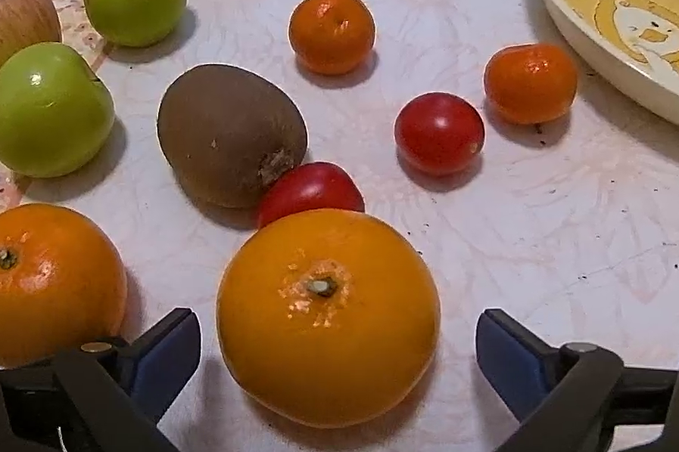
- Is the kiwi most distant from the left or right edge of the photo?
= right
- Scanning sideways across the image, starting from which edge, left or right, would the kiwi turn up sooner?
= left
